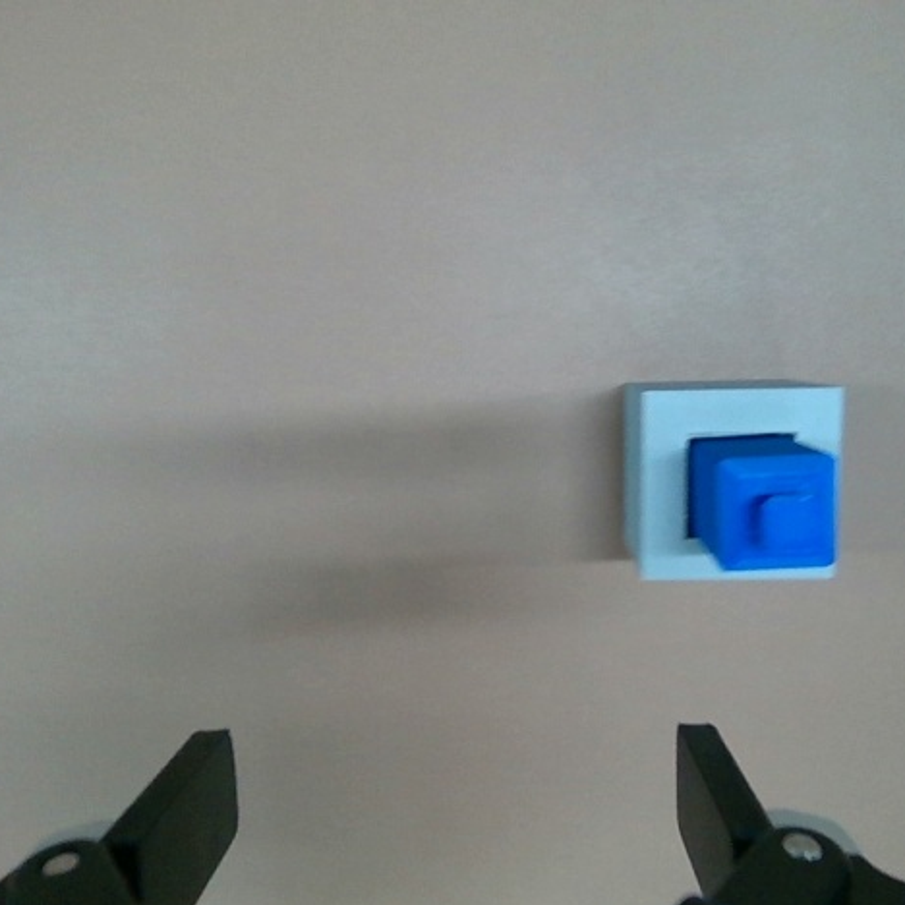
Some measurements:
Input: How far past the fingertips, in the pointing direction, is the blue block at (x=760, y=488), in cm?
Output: roughly 14.0 centimeters
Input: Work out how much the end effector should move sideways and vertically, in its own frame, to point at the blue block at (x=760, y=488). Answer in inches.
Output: right: 4.2 inches, up: 1.1 inches
